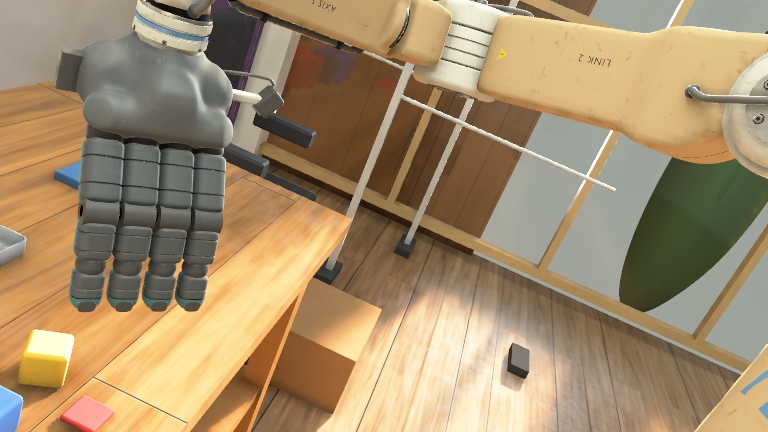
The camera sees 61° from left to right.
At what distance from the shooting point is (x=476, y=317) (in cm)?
301.3

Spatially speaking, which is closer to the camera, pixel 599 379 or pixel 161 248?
pixel 161 248

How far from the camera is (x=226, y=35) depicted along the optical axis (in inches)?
78.17

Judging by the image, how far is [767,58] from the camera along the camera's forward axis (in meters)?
0.474

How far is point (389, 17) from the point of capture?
0.639 meters

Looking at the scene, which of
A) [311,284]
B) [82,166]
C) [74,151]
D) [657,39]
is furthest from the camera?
[311,284]

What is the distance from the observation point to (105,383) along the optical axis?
82.5 centimetres

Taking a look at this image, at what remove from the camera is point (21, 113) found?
1.403 m

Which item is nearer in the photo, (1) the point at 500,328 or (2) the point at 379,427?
(2) the point at 379,427

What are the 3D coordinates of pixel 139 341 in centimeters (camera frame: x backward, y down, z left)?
(-91.6, 17.6, 34.4)

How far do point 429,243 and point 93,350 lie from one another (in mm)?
2775

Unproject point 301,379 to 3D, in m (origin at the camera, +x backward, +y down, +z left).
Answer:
(-2.054, 0.516, 0.260)

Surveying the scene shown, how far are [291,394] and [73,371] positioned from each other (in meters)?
1.316

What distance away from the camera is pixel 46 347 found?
774 millimetres

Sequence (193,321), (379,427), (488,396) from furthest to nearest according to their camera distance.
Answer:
(488,396) > (379,427) > (193,321)

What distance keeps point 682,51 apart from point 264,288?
0.815m

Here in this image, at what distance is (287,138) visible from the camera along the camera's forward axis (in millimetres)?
2292

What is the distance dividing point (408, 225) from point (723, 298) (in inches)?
64.97

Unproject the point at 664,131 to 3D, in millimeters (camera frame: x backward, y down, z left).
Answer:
(-532, -69, -229)

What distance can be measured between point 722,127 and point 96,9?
302.4cm

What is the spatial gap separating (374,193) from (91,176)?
3.027 meters

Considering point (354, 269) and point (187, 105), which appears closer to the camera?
point (187, 105)

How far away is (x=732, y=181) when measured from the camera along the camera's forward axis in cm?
311.8
